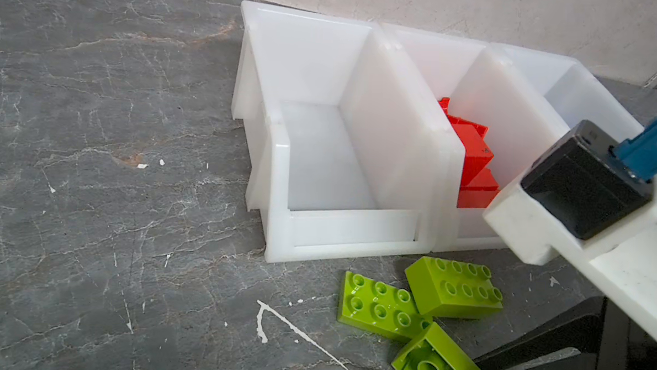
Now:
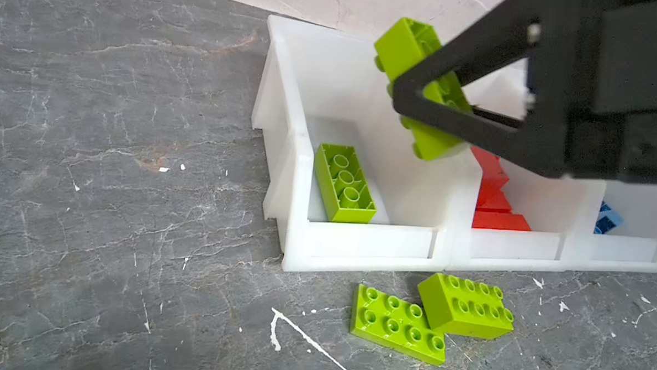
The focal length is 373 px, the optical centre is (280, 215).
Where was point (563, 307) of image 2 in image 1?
[554, 281]
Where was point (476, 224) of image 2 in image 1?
[461, 203]
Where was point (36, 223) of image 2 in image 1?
[11, 228]
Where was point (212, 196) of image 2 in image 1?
[193, 190]
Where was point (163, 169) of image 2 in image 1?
[141, 166]
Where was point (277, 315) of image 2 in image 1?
[263, 307]
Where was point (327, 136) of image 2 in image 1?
[306, 123]
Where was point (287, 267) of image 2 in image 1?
[270, 257]
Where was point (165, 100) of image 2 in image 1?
[141, 94]
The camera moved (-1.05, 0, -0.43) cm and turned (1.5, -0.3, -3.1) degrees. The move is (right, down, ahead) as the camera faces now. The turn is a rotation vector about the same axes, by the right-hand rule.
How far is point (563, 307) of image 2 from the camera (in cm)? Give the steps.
Same point in image 1: (554, 281)
Lens distortion: small
Corrected for the turn = (554, 281) rotated by (-1.5, 0.3, 3.1) degrees = (554, 306)
Disparity in x = 554 - 563 = -9 px, too small to triangulate
Depth ≈ 31.3 cm
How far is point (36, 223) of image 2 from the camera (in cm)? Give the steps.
Same point in image 1: (11, 228)
Lens distortion: small
Corrected for the turn = (11, 228) rotated by (-1.5, 0.3, 3.1) degrees = (13, 223)
Disparity in x = 13 - 36 = -23 px
Pixels from centre = 13 - 280 = -267 px
Depth = (focal length · move right - pixels from centre · move ahead) / disparity = (373 · (-1.05) - (-267) · (-0.43)) / (-23) = (-391.65 - 114.81) / (-23) = -506.46 / (-23) = 22.0 cm
